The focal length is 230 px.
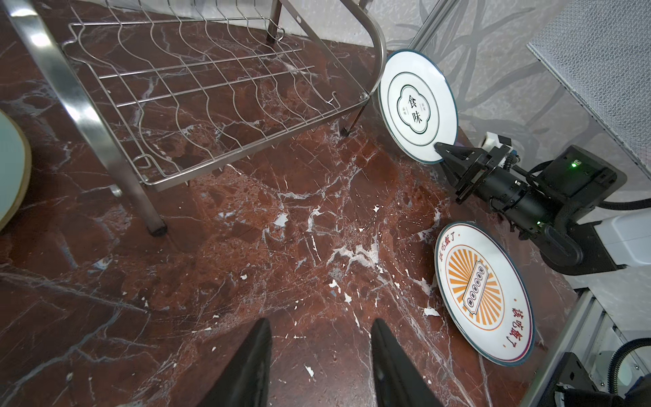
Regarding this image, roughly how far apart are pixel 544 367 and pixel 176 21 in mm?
785

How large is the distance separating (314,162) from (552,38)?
19.51 inches

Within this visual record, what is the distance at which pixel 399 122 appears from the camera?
1.327ft

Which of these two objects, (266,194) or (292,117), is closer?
(266,194)

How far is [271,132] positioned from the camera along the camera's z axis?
353 millimetres

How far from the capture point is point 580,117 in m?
0.48

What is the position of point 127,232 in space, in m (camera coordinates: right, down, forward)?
(-0.195, 0.027, 0.226)

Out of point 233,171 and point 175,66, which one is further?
point 175,66

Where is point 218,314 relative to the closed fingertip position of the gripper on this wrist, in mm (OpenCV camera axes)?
(-105, 52, 132)

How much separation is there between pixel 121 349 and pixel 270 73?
1.321ft

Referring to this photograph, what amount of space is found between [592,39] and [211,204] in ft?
2.18

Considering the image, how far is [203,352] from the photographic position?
0.689 ft

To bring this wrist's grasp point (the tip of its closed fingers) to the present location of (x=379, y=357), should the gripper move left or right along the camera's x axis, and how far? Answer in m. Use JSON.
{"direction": "right", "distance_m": 0.020}

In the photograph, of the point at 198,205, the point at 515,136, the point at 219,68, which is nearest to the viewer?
the point at 198,205

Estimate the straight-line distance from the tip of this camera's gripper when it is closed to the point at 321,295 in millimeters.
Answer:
188

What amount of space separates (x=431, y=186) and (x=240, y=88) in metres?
0.38

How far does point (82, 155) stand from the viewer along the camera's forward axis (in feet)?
0.79

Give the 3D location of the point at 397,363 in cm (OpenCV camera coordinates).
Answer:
(2.2, 4.6, 6.9)

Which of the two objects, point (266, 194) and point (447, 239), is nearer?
point (266, 194)

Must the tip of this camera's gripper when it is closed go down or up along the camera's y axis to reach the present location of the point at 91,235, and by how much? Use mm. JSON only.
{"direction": "up", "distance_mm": 22}

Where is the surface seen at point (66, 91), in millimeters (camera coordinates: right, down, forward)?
(-136, -55, 120)

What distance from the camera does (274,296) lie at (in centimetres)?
25.3

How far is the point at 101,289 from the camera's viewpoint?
201mm

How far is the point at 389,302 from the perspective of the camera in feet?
1.01

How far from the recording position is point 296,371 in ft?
0.76

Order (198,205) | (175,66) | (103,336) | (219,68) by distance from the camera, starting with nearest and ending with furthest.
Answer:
(103,336) < (198,205) < (175,66) < (219,68)

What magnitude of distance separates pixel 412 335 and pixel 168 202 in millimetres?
334
